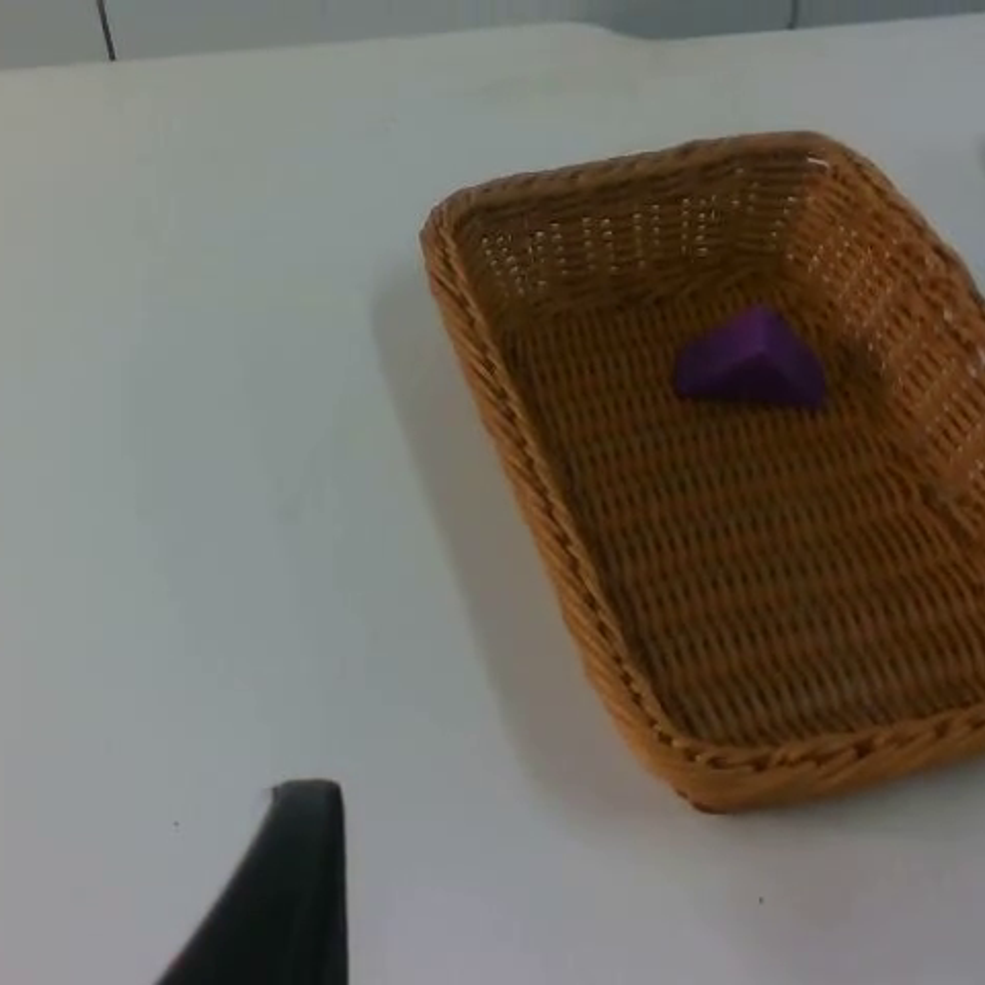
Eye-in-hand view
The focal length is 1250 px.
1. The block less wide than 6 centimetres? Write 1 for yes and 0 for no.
1
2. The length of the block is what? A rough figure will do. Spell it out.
six centimetres
